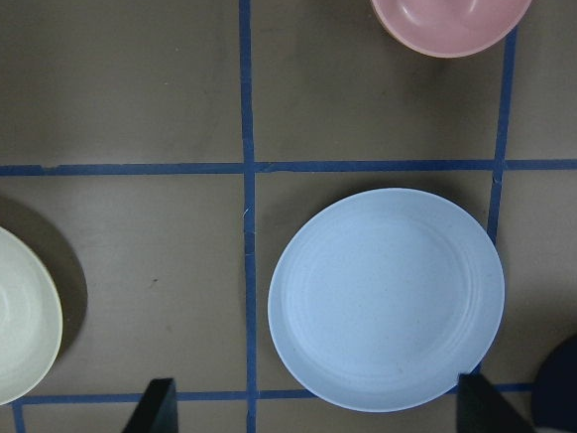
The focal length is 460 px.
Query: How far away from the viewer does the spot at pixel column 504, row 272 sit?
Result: 0.467 m
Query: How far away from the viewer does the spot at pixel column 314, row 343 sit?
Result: 0.466 m
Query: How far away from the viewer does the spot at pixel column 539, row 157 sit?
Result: 0.442 m
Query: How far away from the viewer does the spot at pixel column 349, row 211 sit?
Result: 0.426 m
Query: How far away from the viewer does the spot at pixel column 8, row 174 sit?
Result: 0.419 m
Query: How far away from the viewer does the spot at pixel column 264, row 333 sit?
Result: 0.469 m
